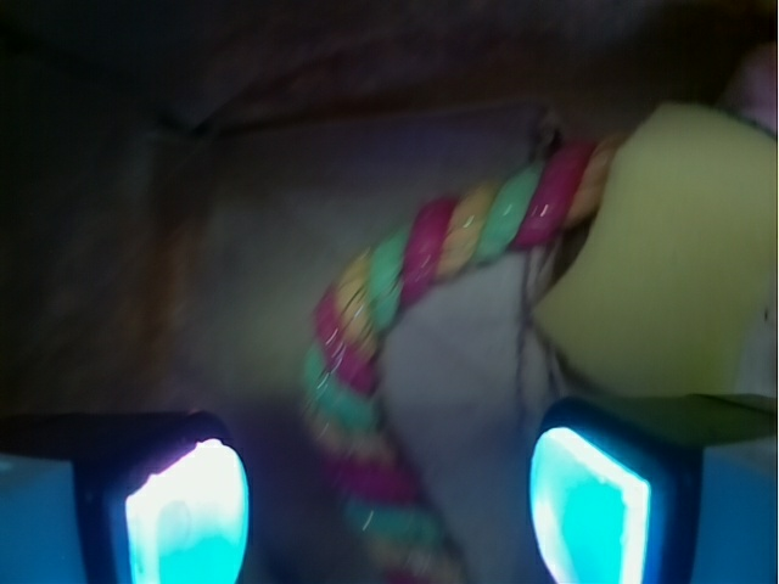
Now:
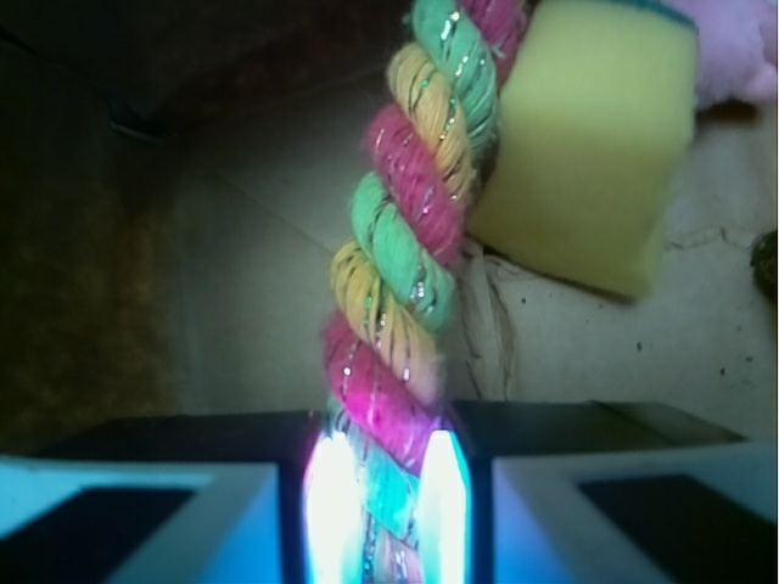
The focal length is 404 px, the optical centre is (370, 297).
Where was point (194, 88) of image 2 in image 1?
[245, 91]
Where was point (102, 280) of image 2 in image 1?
[134, 313]
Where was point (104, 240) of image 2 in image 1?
[136, 267]
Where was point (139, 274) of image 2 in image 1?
[170, 299]
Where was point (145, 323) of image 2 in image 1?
[176, 352]
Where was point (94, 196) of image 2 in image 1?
[128, 220]
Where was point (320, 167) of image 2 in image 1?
[379, 195]
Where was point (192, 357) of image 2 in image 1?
[224, 386]
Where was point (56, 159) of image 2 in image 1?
[87, 183]
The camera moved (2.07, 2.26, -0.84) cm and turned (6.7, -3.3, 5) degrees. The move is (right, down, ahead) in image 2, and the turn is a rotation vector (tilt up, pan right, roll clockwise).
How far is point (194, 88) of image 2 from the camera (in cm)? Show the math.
In image 1: (245, 91)
Lens distortion: too large to triangulate
Estimated depth ≈ 10.5 cm
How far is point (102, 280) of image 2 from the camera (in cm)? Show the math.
In image 1: (134, 313)
Lens distortion: too large to triangulate
Estimated depth ≈ 9.8 cm
